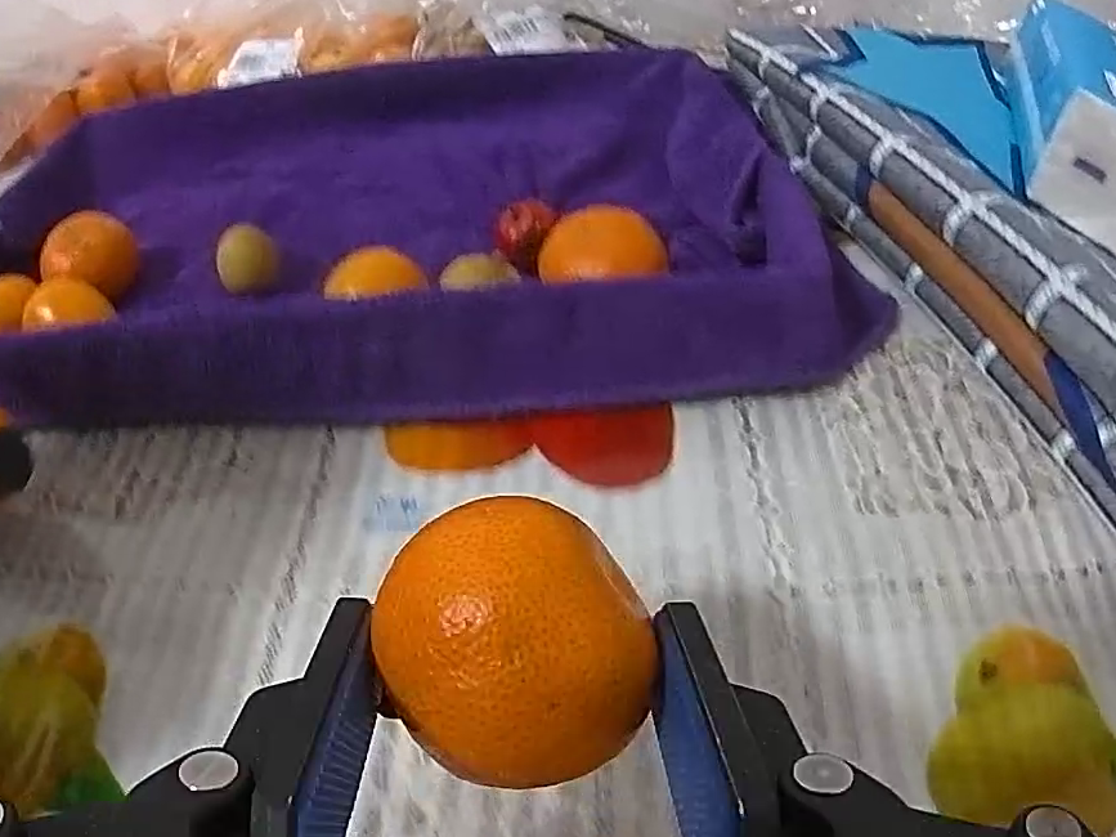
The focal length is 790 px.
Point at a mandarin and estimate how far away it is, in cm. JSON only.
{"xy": [511, 658], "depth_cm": 9.9}
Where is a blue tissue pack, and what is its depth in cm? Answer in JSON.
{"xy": [1114, 142], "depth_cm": 22.4}
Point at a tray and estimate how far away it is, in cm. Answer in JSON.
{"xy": [371, 354], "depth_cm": 22.1}
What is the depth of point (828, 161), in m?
0.288
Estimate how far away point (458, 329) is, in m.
0.218
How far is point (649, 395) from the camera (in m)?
0.227
